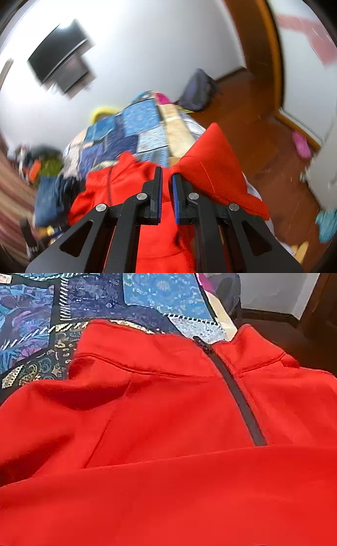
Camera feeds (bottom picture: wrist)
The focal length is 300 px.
**Could you check which is nearer to the camera, the red zip-neck jacket at (177, 471) or the patchwork bedspread at (41, 299)? Return JSON.**
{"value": "red zip-neck jacket"}

**Please verify whether the lens is less than 300cm from the point at (274, 310). Return JSON.**
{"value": true}

**The point at (247, 317) — depth? Answer in centimeters. Return JSON.**
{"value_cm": 194.2}

**the point at (214, 537) or the point at (274, 453) nearer to camera
Return JSON.**
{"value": "point at (214, 537)"}

**What depth would a depth sensor at the camera report for the point at (69, 500)? Answer in centimeters. Return JSON.**
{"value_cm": 18.6}

**which is deeper the point at (316, 320) or the point at (32, 313)
Return JSON.**
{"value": "point at (316, 320)"}

